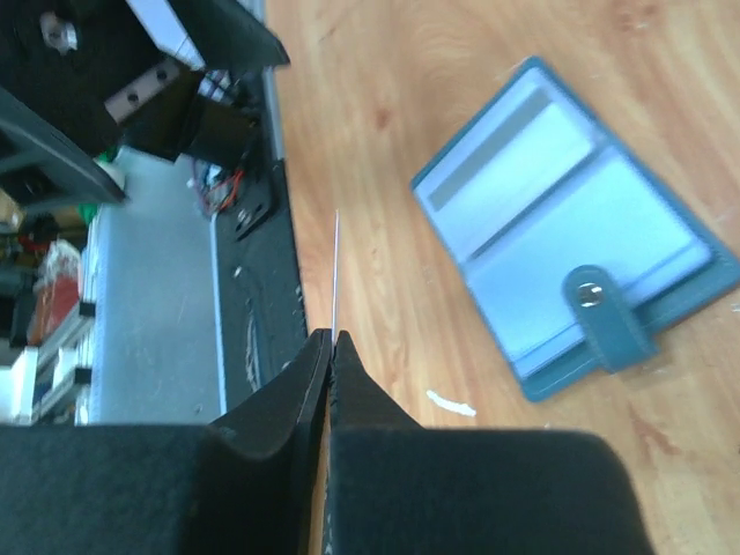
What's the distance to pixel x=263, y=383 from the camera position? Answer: Approximately 40.7 cm.
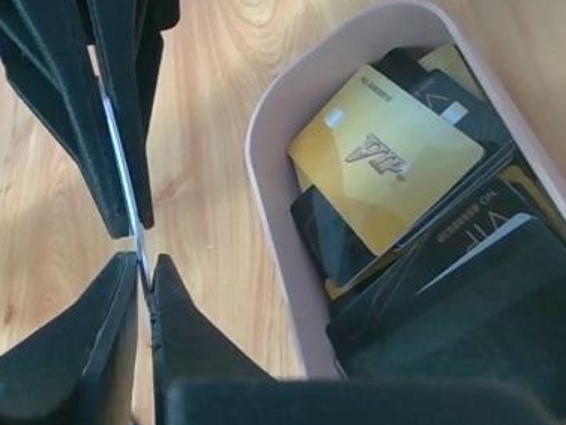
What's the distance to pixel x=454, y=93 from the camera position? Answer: Approximately 26.3 cm.
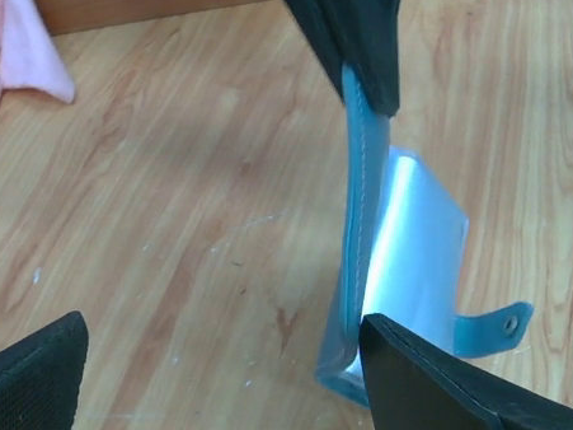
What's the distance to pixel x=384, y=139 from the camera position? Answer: Approximately 16.4 cm.
